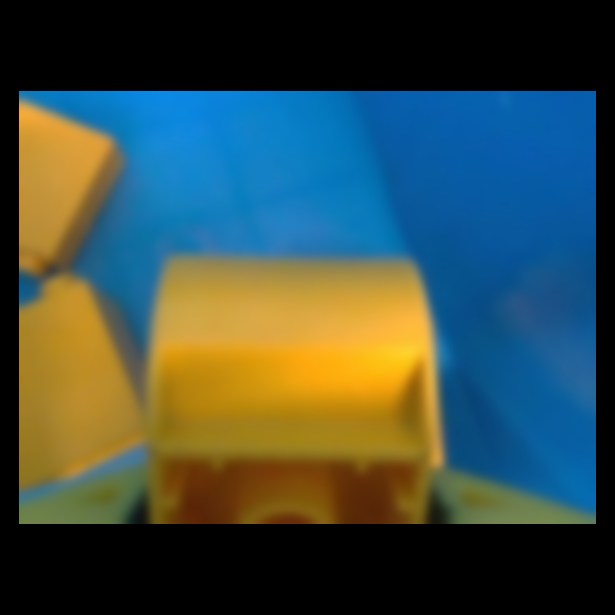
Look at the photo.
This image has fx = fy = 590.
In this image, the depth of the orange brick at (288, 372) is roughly seven centimetres.
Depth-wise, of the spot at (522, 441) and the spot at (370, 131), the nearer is the spot at (522, 441).
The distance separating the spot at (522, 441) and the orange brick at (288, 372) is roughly ten centimetres.
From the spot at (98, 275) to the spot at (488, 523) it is thirteen centimetres.
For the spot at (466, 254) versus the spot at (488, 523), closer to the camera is the spot at (488, 523).
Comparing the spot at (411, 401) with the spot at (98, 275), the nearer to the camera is the spot at (411, 401).
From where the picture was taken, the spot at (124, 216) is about seventeen centimetres away.
